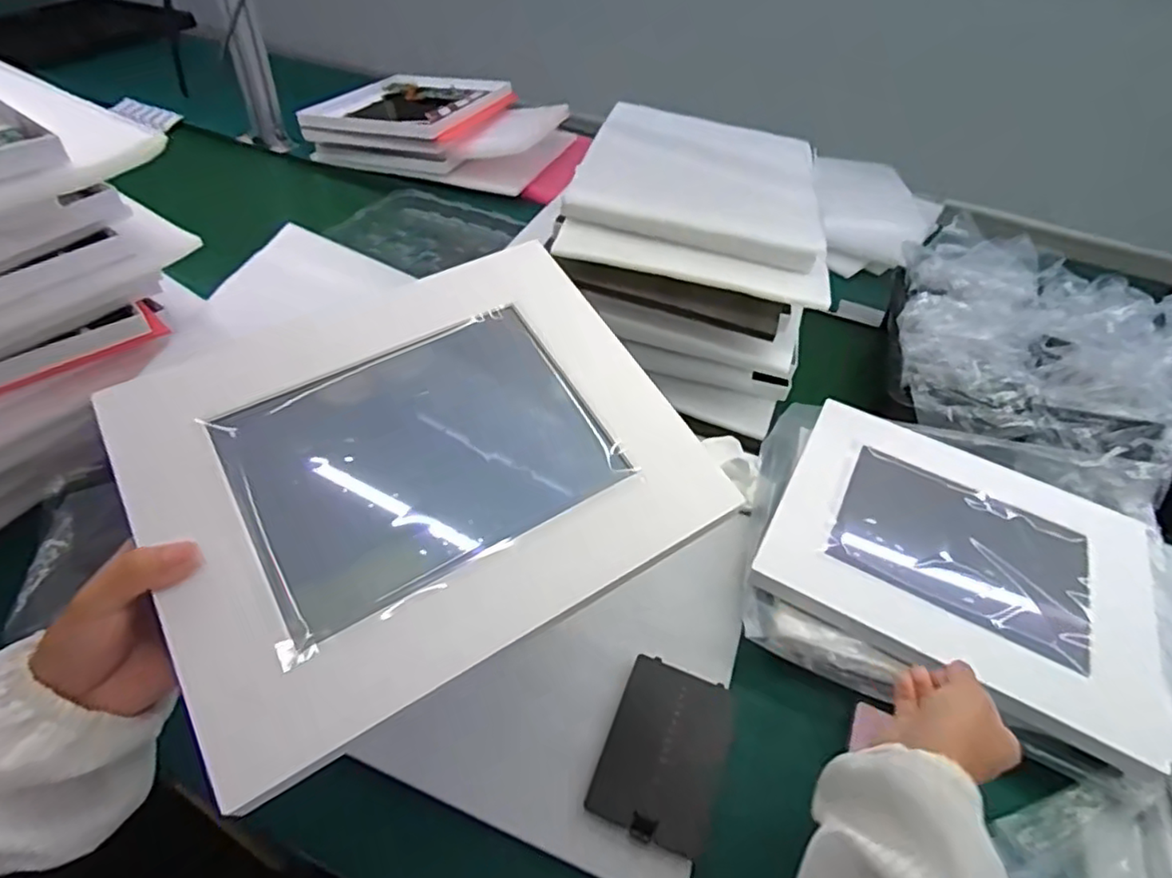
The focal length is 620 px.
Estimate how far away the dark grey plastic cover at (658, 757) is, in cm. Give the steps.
Edge pixels: (697, 676), (637, 839)
Real size: about 12.7 cm
Size in the image = sqrt((697 - 637)^2 + (839 - 676)^2) = 174 px
Depth = focal length * real size / size in the image = 620 * 12.7 / 174 = 45.3 cm
